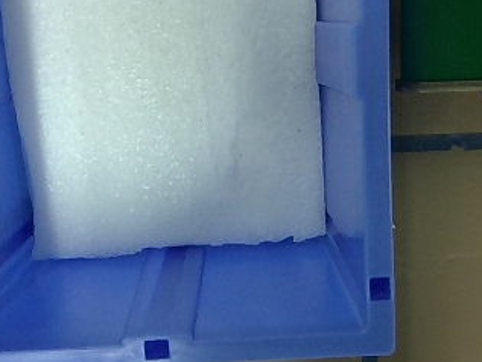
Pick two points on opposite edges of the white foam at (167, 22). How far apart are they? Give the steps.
Physical size ≈ 16.6 cm
Opposite edges: (5, 29), (314, 17)
Size in the image = √((314 - 5)² + (29 - 17)²) = 309 px
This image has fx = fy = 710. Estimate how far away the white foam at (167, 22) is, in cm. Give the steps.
Distance = focal length × physical size / size in the image = 710 × 16.6 / 309 = 38.1 cm
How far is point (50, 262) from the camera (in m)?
0.405
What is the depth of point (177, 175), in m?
0.400
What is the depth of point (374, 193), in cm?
29.8
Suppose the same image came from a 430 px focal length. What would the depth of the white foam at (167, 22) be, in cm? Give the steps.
Distance = focal length × physical size / size in the image = 430 × 16.6 / 309 = 23.1 cm
